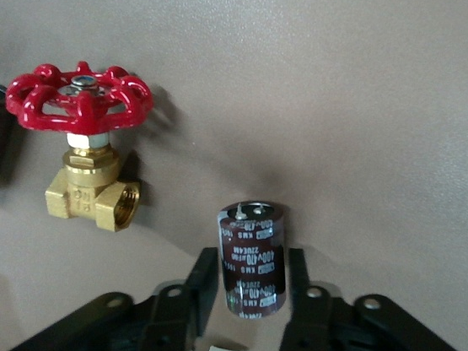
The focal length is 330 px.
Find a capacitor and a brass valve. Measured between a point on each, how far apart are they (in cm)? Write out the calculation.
Capacitor: pixel (250, 236), depth: about 14.0 cm
Brass valve: pixel (85, 160), depth: about 14.1 cm
Gap across the image: about 7.9 cm
Depth gap = 14.1 - 14.0 = 0.1 cm
Distance = sqrt(gap across the image^2 + depth gap^2) = sqrt(7.9^2 + 0.1^2) = 7.9 cm
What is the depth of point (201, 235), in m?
0.172
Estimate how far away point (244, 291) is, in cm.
14.5
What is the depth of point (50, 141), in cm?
17.0
